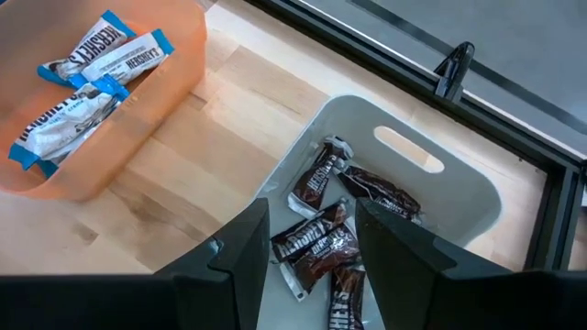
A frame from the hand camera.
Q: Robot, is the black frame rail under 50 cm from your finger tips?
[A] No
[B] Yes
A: B
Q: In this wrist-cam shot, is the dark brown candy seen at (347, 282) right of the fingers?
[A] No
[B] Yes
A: B
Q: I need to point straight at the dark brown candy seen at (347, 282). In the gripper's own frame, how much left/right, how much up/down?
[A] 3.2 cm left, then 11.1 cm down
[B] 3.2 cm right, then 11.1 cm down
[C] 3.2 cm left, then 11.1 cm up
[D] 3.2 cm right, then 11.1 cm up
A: B
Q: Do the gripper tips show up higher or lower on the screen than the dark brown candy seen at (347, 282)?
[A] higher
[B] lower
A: A
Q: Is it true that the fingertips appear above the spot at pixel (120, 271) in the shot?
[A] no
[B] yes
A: B
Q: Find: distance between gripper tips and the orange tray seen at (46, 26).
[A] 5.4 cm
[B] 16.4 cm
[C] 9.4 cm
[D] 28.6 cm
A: D
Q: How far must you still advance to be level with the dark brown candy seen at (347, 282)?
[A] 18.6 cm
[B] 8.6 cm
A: B
